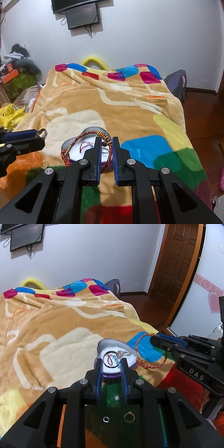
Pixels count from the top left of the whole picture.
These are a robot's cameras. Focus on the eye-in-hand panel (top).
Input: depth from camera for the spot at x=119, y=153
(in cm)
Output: 8.9
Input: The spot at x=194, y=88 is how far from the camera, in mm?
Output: 1397
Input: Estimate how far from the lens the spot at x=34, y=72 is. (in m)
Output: 1.382
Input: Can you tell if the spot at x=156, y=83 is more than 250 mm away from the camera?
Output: Yes.
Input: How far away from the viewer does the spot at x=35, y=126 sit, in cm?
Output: 28.4
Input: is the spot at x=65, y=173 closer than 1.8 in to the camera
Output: No.
